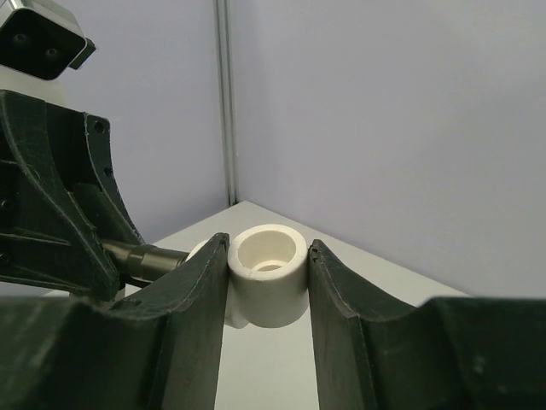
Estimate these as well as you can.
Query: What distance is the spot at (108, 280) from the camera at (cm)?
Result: Roughly 16.9 cm
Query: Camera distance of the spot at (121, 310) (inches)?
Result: Roughly 2.7 in
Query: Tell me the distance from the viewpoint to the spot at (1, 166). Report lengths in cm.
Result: Roughly 17.6 cm
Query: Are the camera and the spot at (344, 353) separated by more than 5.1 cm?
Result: Yes
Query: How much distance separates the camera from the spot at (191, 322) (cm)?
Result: Roughly 8.0 cm
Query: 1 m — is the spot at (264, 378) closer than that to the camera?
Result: Yes
